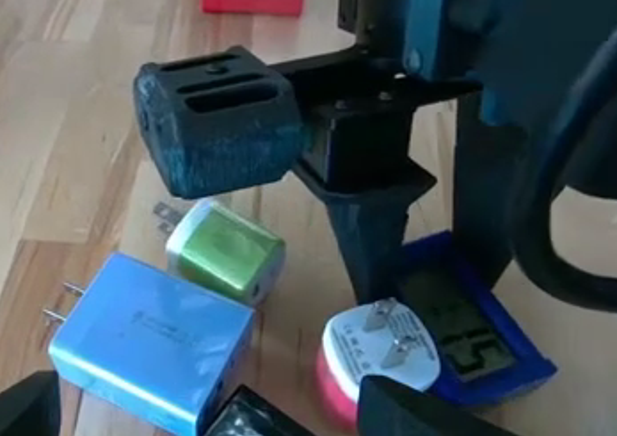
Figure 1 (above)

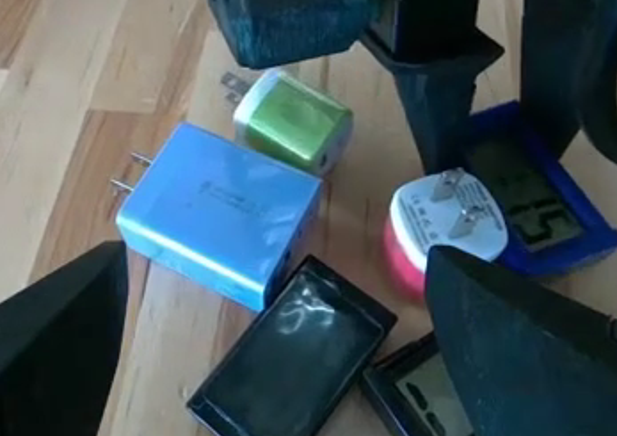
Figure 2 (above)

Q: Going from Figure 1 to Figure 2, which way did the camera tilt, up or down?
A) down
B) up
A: A) down
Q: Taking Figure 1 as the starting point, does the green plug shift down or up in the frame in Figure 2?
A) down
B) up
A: B) up
